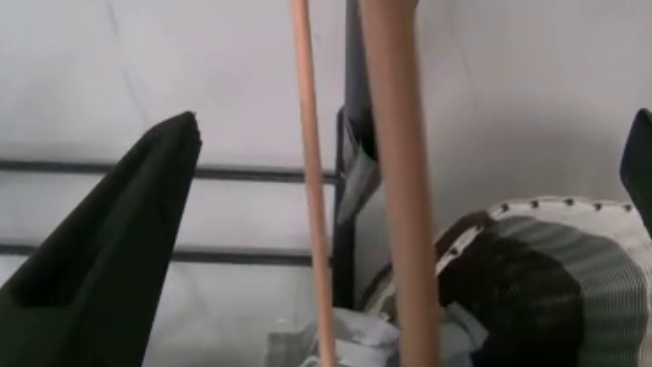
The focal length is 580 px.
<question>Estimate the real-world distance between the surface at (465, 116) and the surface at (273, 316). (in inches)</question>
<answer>19.5 in</answer>
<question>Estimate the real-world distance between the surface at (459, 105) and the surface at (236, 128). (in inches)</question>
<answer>16.2 in</answer>
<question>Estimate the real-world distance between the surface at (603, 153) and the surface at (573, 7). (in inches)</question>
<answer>11.4 in</answer>
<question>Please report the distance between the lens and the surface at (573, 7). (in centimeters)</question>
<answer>105.6 cm</answer>
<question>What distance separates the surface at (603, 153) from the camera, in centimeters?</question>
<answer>102.5 cm</answer>
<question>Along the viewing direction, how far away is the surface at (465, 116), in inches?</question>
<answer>40.9 in</answer>
